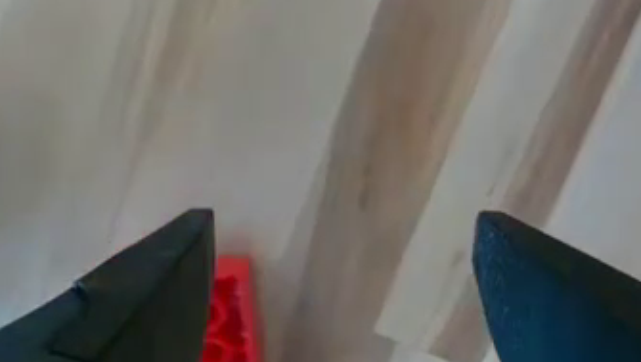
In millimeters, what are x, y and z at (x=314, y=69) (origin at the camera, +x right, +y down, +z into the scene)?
(-2, -42, 231)

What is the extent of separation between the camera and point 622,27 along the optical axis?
0.731 ft

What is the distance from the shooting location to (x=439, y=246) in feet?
0.798

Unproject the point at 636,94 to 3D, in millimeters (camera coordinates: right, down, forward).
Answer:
(115, -32, 228)

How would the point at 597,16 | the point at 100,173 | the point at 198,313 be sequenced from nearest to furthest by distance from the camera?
the point at 198,313, the point at 597,16, the point at 100,173

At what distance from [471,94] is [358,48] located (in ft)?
0.148

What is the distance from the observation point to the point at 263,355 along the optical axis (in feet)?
0.832

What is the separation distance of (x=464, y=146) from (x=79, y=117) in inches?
5.87

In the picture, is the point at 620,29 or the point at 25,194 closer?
the point at 620,29

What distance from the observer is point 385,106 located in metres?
0.233

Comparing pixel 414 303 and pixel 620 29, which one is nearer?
pixel 620 29

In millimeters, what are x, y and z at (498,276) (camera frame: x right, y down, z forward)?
(28, 15, 101)

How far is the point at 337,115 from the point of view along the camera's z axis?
0.769ft

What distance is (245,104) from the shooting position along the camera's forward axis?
23.5cm

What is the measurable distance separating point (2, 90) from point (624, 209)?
9.61 inches

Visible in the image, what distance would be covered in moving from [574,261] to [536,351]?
0.045ft

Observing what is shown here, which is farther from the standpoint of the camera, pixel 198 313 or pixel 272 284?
pixel 272 284

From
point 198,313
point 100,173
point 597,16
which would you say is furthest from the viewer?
point 100,173

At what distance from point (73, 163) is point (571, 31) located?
7.72 inches

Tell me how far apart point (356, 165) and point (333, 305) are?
2.24 inches

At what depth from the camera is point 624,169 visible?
9.20 inches

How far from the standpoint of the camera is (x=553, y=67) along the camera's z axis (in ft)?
0.745

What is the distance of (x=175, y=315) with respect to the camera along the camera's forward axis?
79mm
